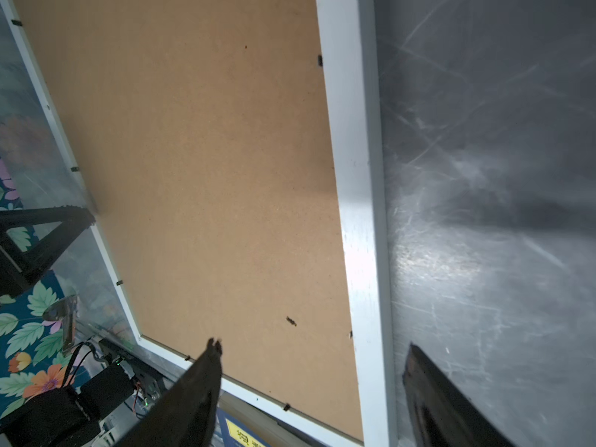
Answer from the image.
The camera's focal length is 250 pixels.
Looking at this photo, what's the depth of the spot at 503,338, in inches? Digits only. 5.1
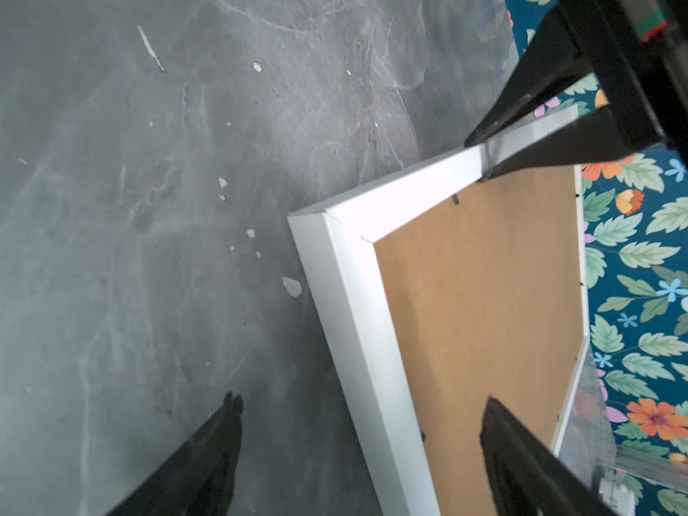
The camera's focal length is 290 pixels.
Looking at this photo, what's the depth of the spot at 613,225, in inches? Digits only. 18.5
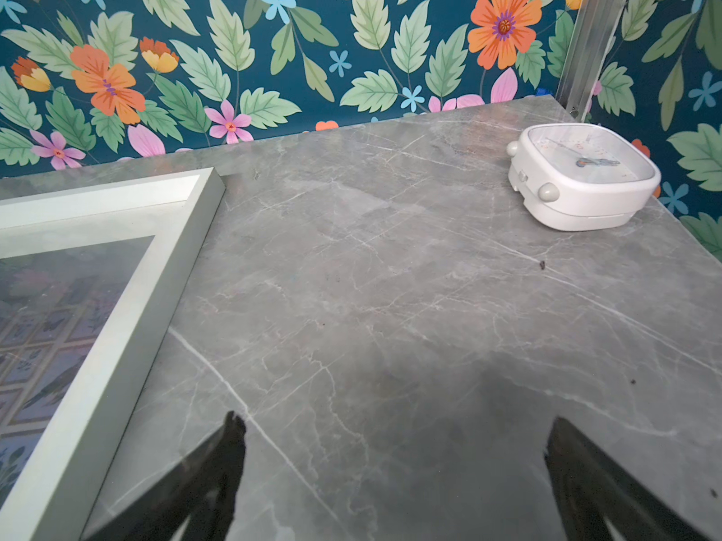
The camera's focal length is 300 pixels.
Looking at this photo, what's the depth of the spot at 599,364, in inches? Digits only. 6.4
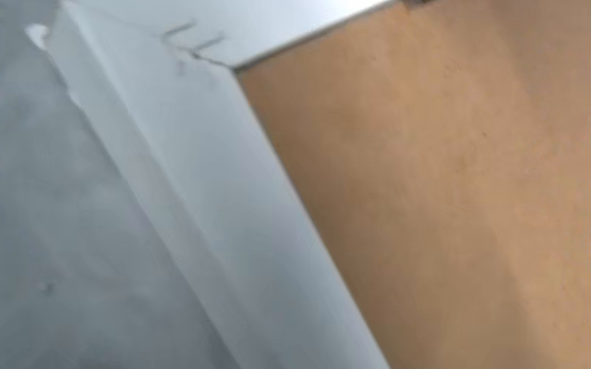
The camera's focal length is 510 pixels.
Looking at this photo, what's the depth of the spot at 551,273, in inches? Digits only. 5.7
